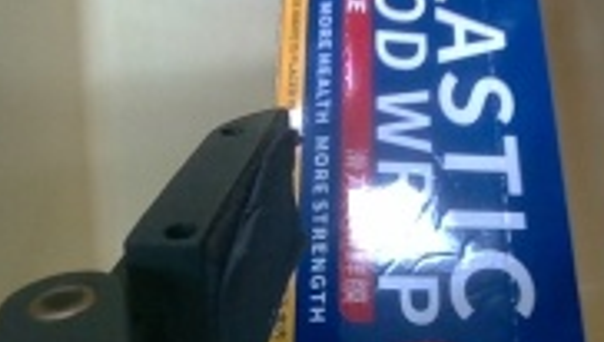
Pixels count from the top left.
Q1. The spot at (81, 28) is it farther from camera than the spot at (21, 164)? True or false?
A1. True.

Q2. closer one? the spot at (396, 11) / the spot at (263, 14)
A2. spot at (396, 11)

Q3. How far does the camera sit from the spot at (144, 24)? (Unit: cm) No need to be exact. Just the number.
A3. 26

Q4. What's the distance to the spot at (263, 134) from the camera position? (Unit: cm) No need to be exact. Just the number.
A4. 9

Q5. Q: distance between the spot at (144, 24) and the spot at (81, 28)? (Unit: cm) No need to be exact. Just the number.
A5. 2

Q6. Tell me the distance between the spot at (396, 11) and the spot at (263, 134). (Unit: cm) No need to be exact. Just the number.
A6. 5

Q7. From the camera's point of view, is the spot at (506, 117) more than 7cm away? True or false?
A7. True.

